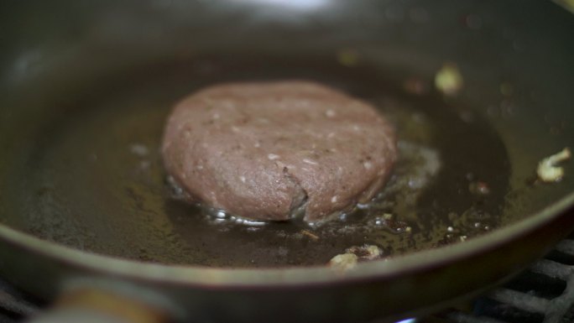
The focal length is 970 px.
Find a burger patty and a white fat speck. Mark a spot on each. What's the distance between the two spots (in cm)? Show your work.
Burger patty: at (278, 149), depth ≈ 39.9 cm
White fat speck: at (551, 166), depth ≈ 41.4 cm
Offset in the image plane ≈ 11.7 cm
Depth offset = 41.4 − 39.9 = 1.5 cm
Total distance = √(offset in the image plane² + depth offset²) = √(11.7² + 1.5²) = 11.8 cm
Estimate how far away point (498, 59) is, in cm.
47.5
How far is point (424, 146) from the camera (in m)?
0.428
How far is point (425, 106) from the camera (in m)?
0.455
